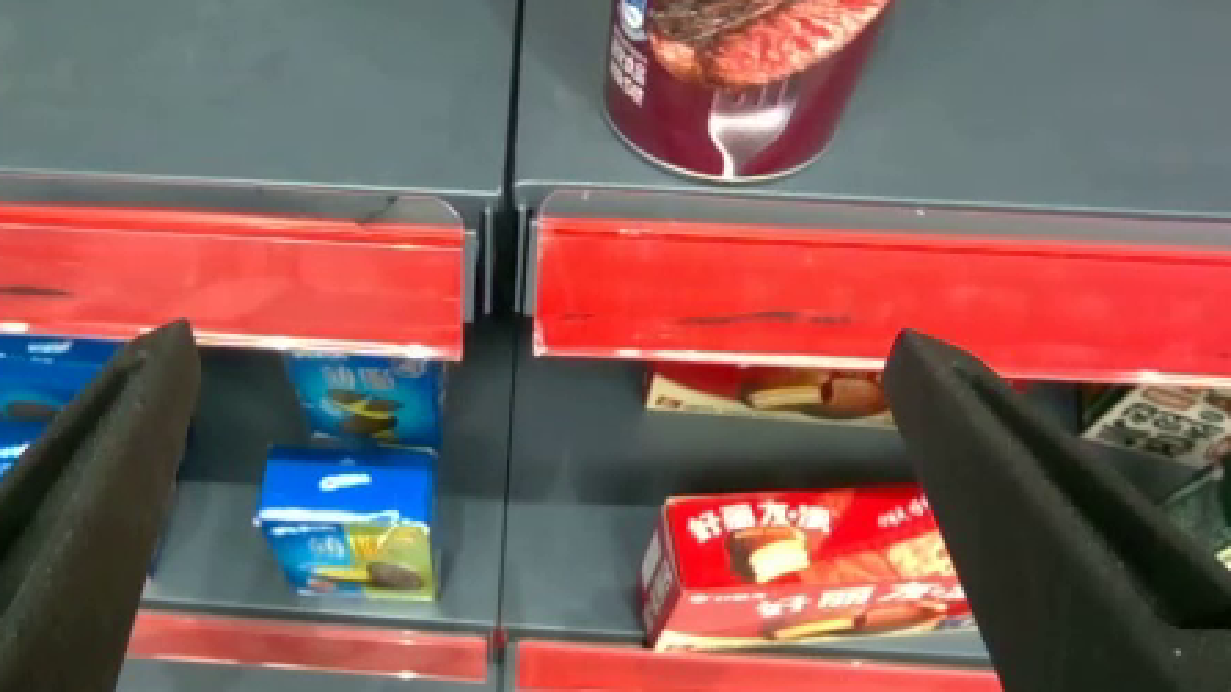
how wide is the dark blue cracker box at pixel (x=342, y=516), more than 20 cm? no
